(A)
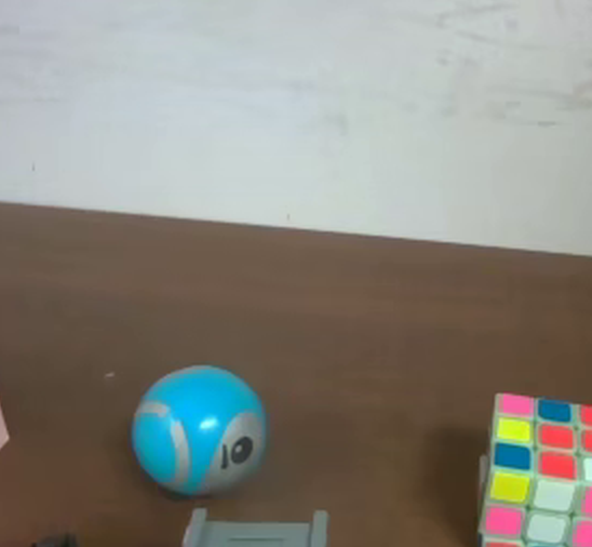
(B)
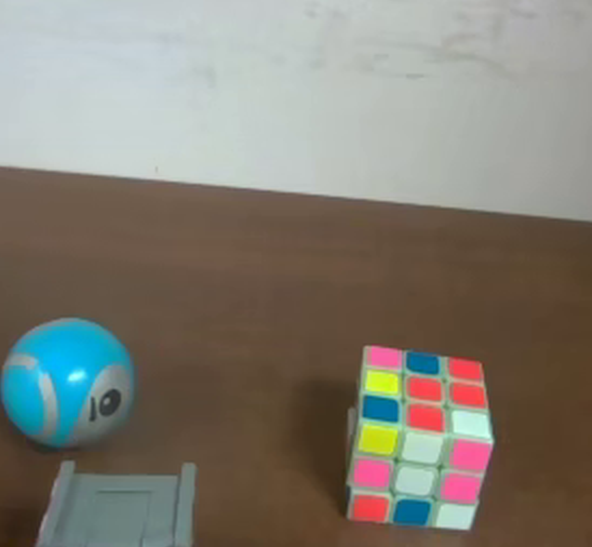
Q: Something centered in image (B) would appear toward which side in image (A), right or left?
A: Right
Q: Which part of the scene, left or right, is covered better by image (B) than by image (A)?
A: Right
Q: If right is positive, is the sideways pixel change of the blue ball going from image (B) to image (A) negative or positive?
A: Positive
